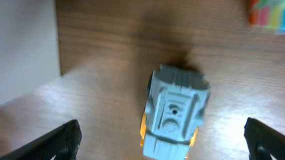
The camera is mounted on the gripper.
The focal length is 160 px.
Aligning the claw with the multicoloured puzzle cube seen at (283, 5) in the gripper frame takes 3in right and 3in up.
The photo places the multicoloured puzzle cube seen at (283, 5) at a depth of 4in.
